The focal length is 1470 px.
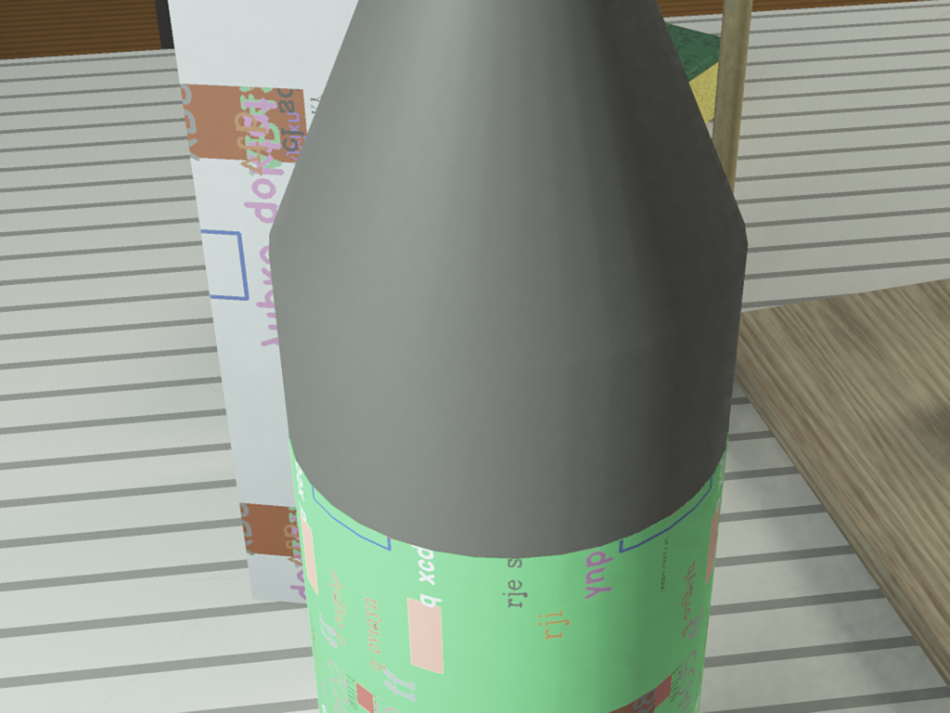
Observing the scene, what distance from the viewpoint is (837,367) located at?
1.647 feet

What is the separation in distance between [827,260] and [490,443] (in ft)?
1.296

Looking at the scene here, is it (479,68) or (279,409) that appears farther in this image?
(279,409)

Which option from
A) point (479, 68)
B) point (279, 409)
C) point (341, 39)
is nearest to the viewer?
point (479, 68)

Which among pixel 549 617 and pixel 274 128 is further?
pixel 274 128

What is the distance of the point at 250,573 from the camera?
42.3cm

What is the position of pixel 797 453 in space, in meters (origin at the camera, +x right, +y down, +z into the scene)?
(0.103, 0.031, 0.471)

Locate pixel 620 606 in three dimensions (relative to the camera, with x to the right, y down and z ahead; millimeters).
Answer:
(23, 40, 237)

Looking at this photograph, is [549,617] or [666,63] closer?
[666,63]

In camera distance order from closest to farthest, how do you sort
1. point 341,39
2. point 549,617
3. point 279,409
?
1. point 549,617
2. point 341,39
3. point 279,409

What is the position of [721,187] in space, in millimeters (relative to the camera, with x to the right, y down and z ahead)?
(37, -26, 222)

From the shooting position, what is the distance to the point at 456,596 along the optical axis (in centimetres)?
23.1

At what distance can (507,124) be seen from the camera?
0.647ft

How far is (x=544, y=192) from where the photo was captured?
0.199 metres

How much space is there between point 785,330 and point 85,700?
26.7cm

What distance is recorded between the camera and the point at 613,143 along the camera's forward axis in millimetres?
201

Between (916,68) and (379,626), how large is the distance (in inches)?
22.33

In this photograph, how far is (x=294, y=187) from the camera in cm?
22.3

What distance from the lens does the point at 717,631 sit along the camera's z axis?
417mm

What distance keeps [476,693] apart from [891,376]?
29.5cm

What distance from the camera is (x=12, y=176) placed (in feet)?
2.122

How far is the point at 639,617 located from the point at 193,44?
16.9 centimetres

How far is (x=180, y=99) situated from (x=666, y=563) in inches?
20.68
